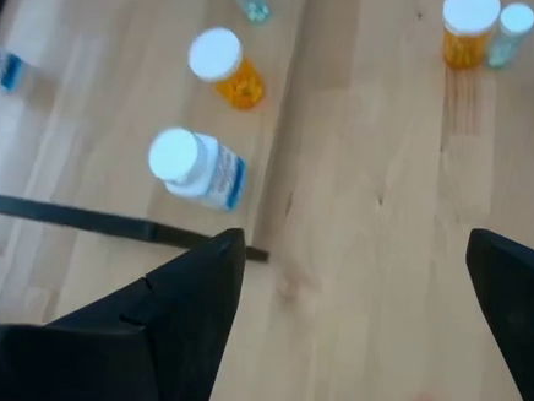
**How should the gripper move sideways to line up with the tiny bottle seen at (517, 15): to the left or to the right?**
right

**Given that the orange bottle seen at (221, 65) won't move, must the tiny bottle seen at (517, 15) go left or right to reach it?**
left

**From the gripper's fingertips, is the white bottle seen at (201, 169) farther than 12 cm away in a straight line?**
yep

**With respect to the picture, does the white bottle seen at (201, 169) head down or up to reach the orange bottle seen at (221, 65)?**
up

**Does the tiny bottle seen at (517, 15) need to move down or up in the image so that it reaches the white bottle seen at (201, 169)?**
down

